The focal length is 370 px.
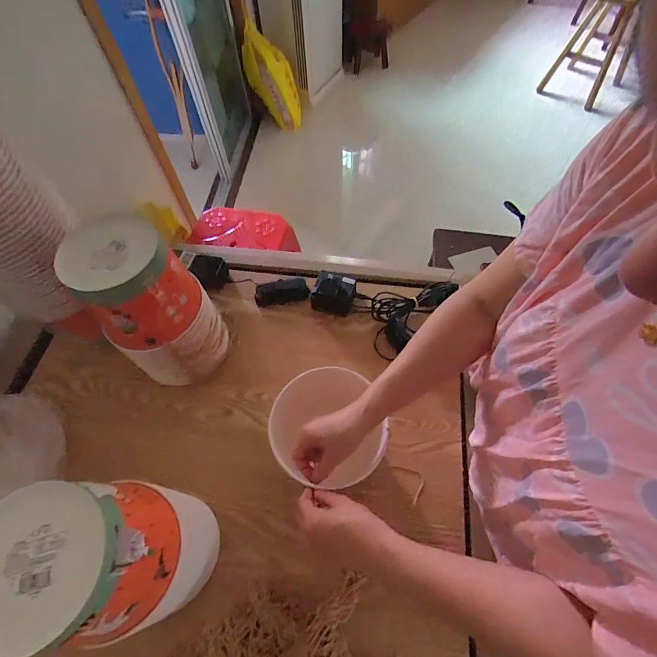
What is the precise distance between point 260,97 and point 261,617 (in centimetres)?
256.3

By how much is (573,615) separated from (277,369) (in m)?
0.519

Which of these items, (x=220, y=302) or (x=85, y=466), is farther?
(x=220, y=302)

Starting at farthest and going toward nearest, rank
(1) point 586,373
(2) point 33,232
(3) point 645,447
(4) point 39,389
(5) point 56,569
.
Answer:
1. (4) point 39,389
2. (2) point 33,232
3. (5) point 56,569
4. (1) point 586,373
5. (3) point 645,447

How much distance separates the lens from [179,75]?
2.123 meters

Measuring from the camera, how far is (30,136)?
1.383 metres

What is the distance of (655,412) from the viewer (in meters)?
0.226

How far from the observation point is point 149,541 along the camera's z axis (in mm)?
375

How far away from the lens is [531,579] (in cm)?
34.2

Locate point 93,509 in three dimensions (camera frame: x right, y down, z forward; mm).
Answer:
(-212, 163, 329)

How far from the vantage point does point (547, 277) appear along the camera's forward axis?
0.327 m

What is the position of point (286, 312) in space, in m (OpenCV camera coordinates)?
(-0.086, -0.033, 0.755)

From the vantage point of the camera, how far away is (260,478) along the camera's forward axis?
603mm

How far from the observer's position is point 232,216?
112.3 cm

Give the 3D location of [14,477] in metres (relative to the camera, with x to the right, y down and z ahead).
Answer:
(-0.465, 0.220, 0.541)

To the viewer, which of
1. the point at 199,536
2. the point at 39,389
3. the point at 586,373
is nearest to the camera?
the point at 586,373

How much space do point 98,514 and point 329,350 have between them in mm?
455

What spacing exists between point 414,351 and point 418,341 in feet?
0.046

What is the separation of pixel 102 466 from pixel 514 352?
2.096 ft

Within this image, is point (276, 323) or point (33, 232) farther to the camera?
point (276, 323)

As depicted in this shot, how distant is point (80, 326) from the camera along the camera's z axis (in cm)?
63.2

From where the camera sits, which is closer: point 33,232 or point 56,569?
point 56,569

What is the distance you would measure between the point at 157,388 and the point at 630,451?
2.279 feet
